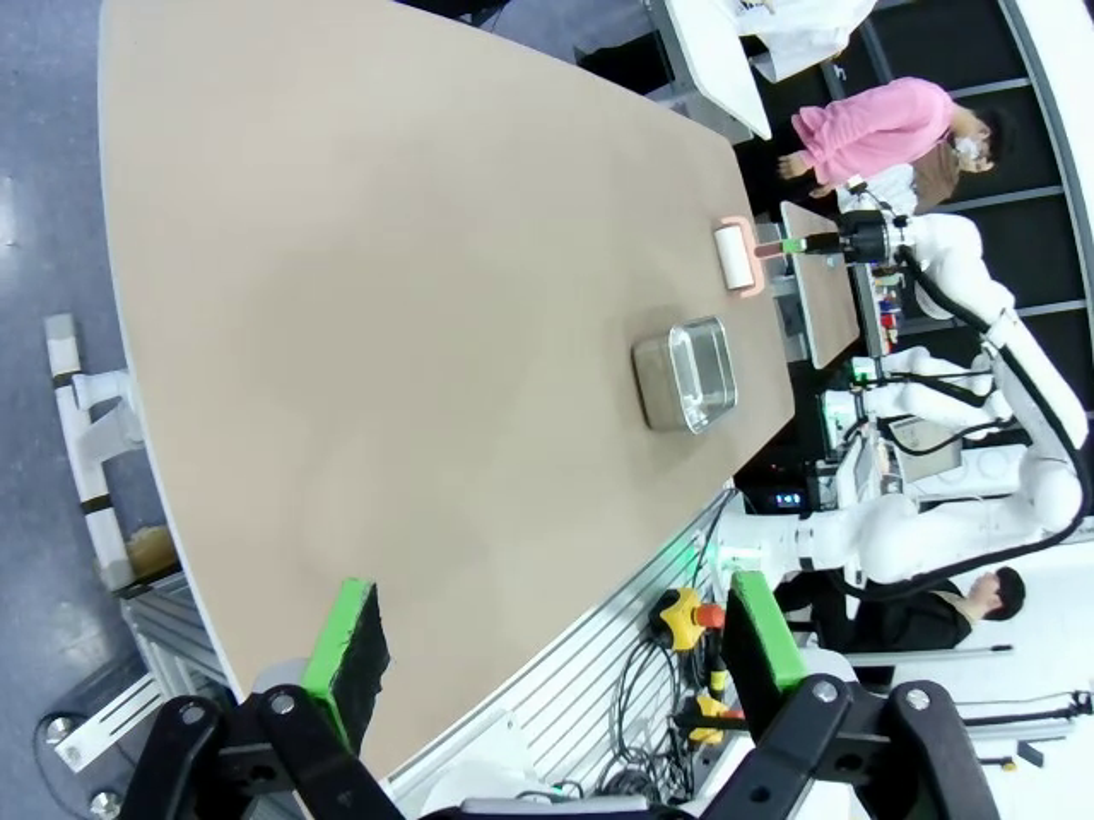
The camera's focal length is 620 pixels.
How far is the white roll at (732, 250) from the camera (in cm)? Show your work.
Real size ≈ 10.7 cm
Edge pixels: (727, 225), (741, 287)
Size in pixels = √((741 - 727)² + (287 - 225)²) = 64 px
Depth = focal length × real size / size in pixels = 620 × 10.7 / 64 = 103.7 cm
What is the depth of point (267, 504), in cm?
34.0
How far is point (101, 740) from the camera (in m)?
0.803
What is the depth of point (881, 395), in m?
2.013
